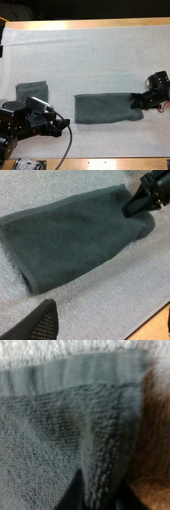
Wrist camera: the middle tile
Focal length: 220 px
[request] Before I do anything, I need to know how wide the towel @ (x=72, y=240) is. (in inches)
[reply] Approximately 6 inches.
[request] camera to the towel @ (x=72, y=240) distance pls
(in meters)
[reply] Close to 0.39 meters.
